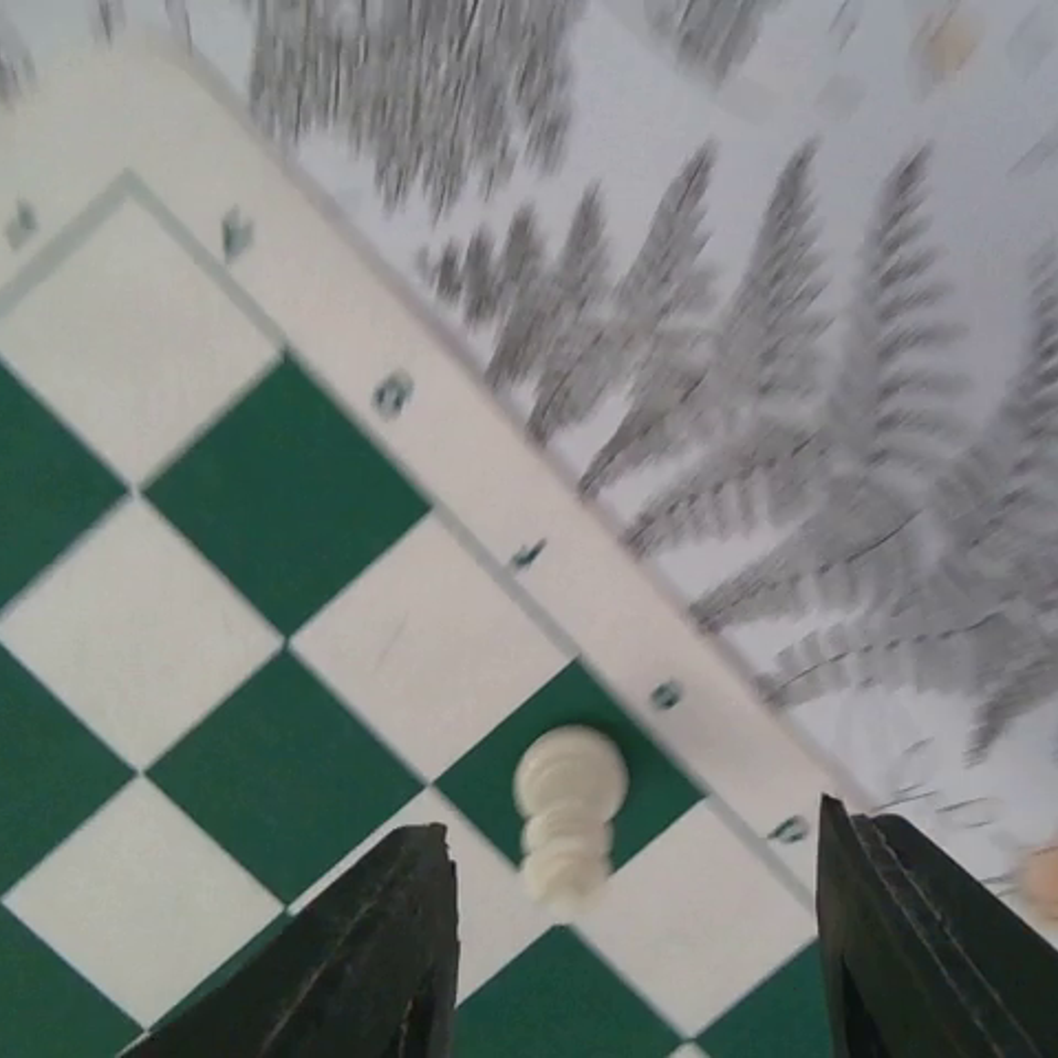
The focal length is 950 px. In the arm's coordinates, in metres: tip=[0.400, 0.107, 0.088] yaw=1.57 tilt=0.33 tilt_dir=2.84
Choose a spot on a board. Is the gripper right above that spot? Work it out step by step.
Board: pixel (170, 594)
Spot straight below the gripper: (619, 667)
Error right in the picture: about -0.080 m
Error up in the picture: about 0.016 m
Picture right, in the arm's axes = (cos(yaw), sin(yaw)) = (cos(1.57), sin(1.57)) = (0.001, 1.000)
Picture up, in the arm's axes = (-sin(yaw), cos(yaw)) = (-1.000, 0.001)
Move = error right * picture right + error up * picture up = -0.080 * (0.001, 1.000) + 0.016 * (-1.000, 0.001) = (-0.016, -0.080) m
Goal = tip + move = (0.400, 0.107) + (-0.016, -0.080) = (0.384, 0.027) m
Length of the move = sqrt((-0.016)^2 + (-0.080)^2) = 0.082 m
Lined up (within 0.02 m)? 0.082 >= 0.02, so no
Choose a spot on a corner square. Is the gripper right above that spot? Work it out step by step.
Corner square: pixel (281, 494)
Spot straight below the gripper: (619, 667)
Error right in the picture: about -0.059 m
Error up in the picture: about 0.033 m
Picture right, in the arm's axes = (cos(yaw), sin(yaw)) = (cos(1.57), sin(1.57)) = (0.001, 1.000)
Picture up, in the arm's axes = (-sin(yaw), cos(yaw)) = (-1.000, 0.001)
Move = error right * picture right + error up * picture up = -0.059 * (0.001, 1.000) + 0.033 * (-1.000, 0.001) = (-0.033, -0.059) m
Goal = tip + move = (0.400, 0.107) + (-0.033, -0.059) = (0.367, 0.048) m
Length of the move = sqrt((-0.033)^2 + (-0.059)^2) = 0.068 m
Lined up (within 0.02 m)? 0.068 >= 0.02, so no
